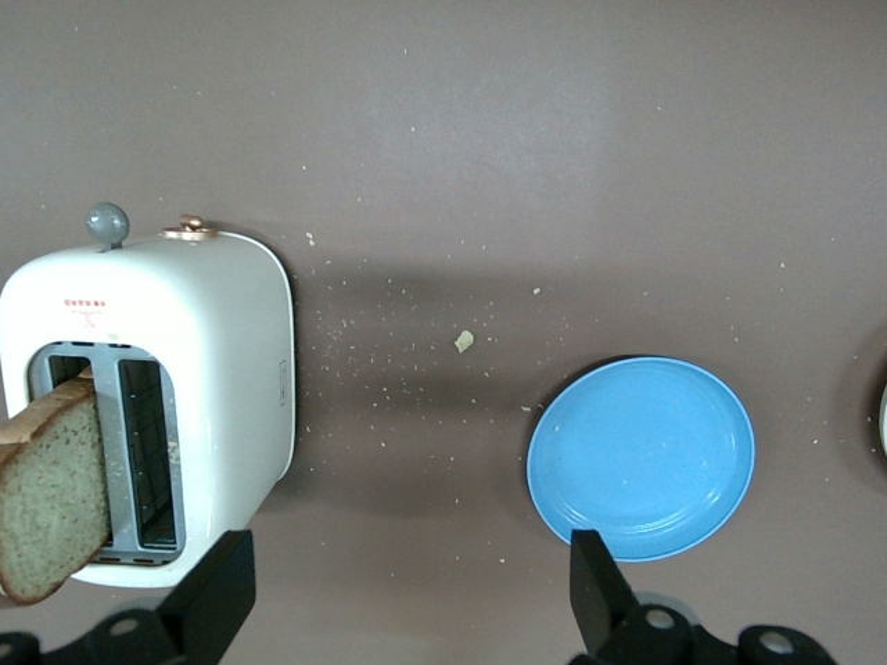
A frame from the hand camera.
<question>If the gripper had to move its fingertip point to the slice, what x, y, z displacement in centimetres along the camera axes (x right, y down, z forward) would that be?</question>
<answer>(-20.7, 2.4, 12.9)</answer>
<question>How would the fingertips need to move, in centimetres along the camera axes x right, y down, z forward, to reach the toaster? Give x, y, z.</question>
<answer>(-14.4, -7.4, 14.0)</answer>
